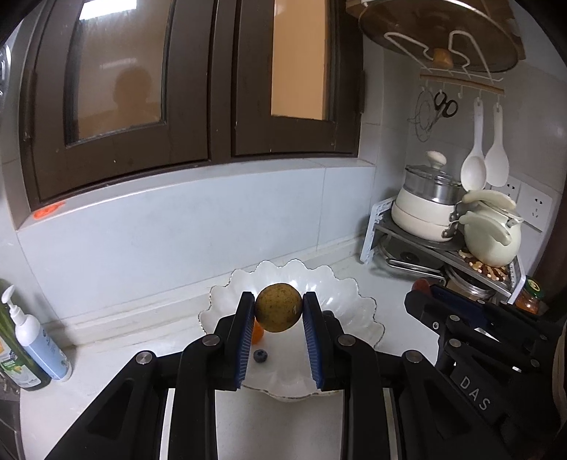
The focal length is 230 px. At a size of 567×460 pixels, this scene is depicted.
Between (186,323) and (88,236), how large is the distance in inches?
9.34

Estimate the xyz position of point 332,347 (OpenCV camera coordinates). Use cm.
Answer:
(1.8, 4.2, 7.2)

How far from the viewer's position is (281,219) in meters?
0.441

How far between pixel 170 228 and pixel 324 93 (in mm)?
458

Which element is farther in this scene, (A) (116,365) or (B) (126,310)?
(B) (126,310)

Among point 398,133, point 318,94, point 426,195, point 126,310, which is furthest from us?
point 398,133

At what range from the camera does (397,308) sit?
16.79 inches

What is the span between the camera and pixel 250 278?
0.420 m

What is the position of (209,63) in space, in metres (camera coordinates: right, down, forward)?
(-0.128, -0.298, 0.302)

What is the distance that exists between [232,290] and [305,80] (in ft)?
1.556

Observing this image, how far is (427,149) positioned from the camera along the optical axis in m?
0.462

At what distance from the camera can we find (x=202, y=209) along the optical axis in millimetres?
343

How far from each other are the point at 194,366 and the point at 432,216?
0.495 m

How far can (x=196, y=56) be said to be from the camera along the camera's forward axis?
11.10 inches

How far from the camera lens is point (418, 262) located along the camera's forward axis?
1.726ft

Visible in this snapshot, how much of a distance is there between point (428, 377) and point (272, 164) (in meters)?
0.415

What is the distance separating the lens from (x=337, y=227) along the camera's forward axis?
0.550 m

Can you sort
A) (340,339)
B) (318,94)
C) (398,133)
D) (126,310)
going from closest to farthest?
(340,339) → (126,310) → (318,94) → (398,133)

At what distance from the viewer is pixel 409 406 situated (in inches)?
1.66

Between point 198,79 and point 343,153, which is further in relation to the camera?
point 343,153

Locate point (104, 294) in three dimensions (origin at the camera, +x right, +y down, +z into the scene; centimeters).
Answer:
(-30.9, 10.8, 28.7)

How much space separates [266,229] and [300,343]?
8.61 inches

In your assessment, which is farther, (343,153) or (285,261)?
(343,153)
